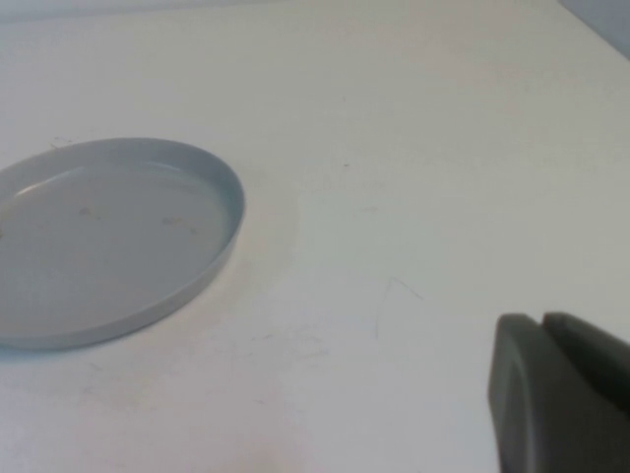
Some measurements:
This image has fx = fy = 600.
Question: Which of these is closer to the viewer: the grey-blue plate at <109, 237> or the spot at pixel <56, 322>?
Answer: The spot at pixel <56, 322>.

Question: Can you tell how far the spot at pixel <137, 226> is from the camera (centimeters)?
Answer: 38.0 centimeters.

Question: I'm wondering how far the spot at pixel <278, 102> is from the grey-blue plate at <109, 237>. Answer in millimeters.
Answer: 204 millimeters.

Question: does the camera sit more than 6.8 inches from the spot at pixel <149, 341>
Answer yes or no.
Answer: Yes.

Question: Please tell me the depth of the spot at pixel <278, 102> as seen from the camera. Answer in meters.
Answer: 0.508 meters.

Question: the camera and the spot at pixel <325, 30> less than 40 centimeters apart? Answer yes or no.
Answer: No.

